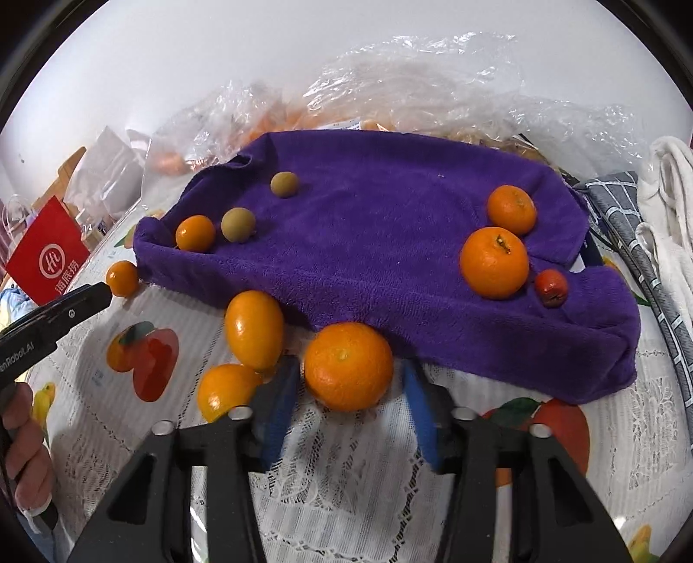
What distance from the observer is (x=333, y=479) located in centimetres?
9.8

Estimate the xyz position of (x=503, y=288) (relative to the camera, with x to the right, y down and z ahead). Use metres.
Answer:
(0.082, -0.004, 0.128)

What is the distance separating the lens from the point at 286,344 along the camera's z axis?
0.461 feet

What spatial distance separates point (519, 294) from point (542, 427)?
0.325 feet

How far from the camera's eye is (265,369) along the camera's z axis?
4.90 inches

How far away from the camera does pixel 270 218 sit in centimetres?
20.6

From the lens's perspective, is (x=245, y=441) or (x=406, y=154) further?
(x=406, y=154)

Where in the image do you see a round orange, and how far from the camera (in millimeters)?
[349, 366], 102 millimeters

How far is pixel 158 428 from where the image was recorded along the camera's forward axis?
0.060m

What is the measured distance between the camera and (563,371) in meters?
0.098

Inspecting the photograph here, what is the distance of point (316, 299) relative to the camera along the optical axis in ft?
0.402

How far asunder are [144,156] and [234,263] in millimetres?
532

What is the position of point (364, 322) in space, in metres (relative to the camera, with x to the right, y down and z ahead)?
(0.006, 0.012, 0.120)

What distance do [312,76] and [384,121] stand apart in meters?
0.150

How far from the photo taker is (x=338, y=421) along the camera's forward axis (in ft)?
0.376

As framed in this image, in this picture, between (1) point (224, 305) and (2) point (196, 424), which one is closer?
(2) point (196, 424)

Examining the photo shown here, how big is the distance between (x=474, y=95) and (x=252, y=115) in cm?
26.9

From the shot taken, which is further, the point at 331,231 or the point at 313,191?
the point at 313,191

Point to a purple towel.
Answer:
[381,225]
